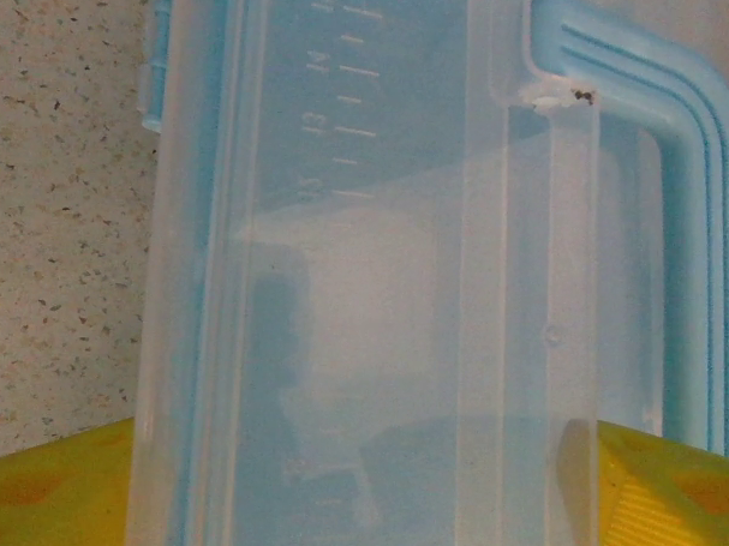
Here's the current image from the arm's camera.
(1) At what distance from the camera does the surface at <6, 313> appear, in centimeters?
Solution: 15.4
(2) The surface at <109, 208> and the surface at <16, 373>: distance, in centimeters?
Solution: 6.4
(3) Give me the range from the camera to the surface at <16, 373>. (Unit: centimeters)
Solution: 15.4
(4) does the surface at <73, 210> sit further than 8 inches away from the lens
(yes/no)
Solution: No
